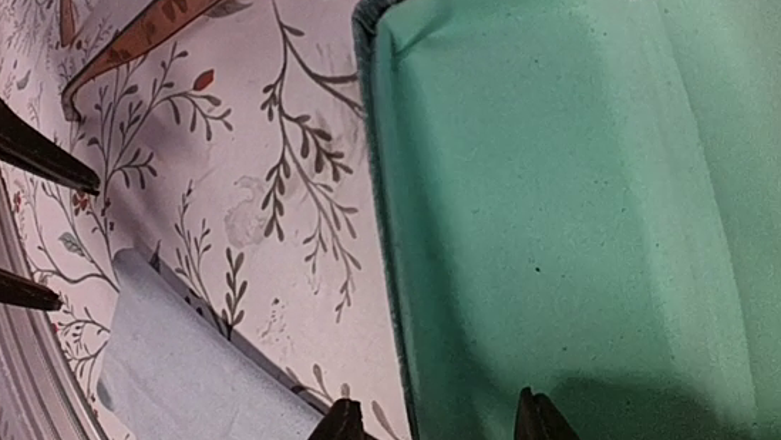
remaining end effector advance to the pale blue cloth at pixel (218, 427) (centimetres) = 2.4
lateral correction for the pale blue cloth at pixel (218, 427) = left
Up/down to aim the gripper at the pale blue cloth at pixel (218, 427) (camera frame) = down
